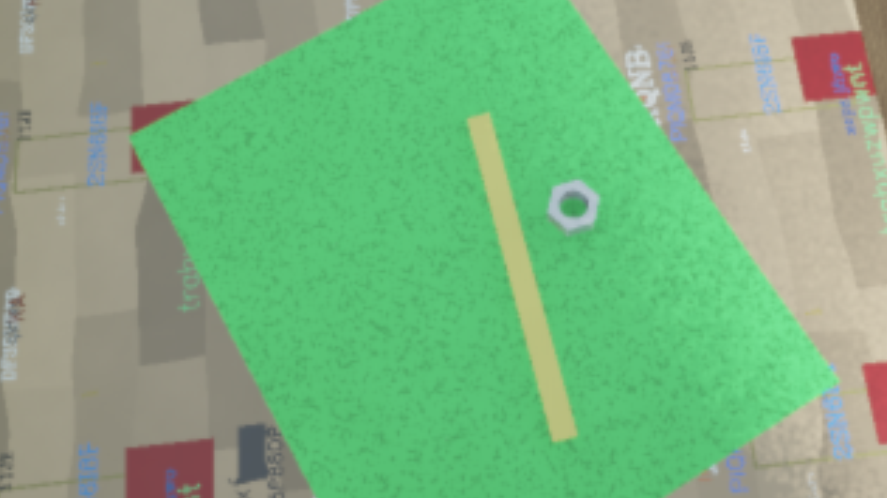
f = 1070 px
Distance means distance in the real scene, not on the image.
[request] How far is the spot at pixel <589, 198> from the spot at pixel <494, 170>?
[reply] 9 cm
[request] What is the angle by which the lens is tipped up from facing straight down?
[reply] 16 degrees
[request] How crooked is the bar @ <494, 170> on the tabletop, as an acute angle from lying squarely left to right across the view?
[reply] 77 degrees
